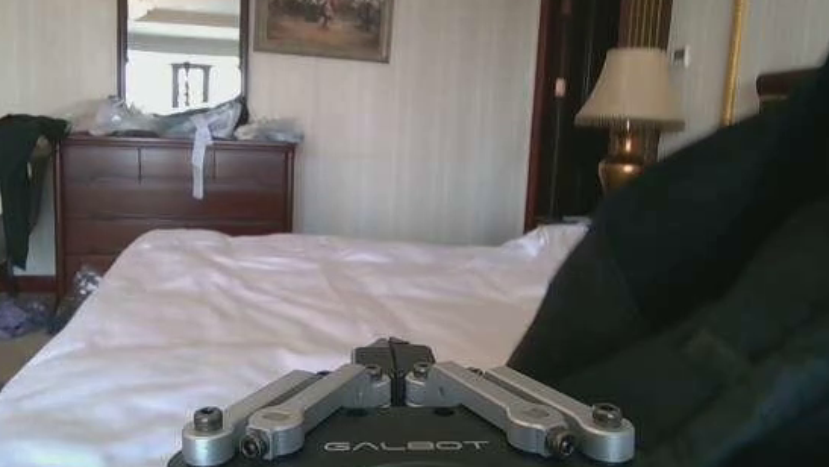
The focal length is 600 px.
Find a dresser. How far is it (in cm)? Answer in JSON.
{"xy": [122, 187], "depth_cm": 291.9}
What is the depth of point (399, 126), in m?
3.644
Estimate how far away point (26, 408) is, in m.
0.568
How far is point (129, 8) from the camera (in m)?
3.208
